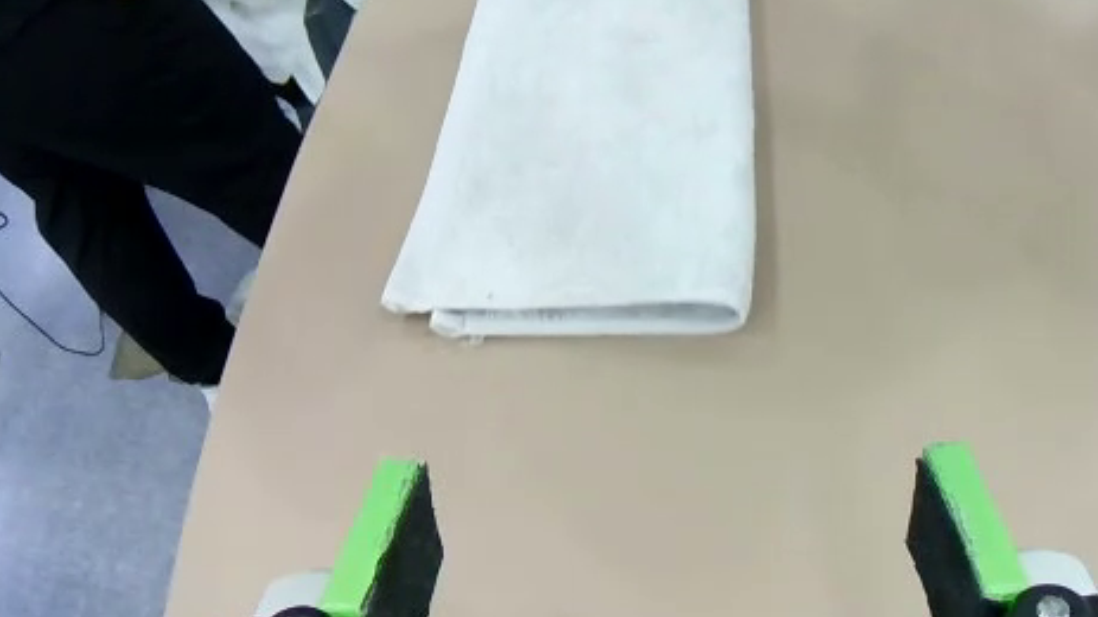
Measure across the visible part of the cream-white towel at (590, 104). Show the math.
Physical size ≈ 17.3 cm
Edge pixels: (448, 107), (751, 102)
Size in the image = sqrt((751 - 448)^2 + (107 - 102)^2) = 303 px
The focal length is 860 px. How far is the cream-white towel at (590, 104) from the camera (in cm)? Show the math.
Depth = focal length * physical size / size in the image = 860 * 17.3 / 303 = 49.1 cm
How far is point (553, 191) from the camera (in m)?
0.444
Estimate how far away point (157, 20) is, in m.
0.743
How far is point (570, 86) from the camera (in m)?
0.487
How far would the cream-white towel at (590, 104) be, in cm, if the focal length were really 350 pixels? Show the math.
Depth = focal length * physical size / size in the image = 350 * 17.3 / 303 = 20.0 cm
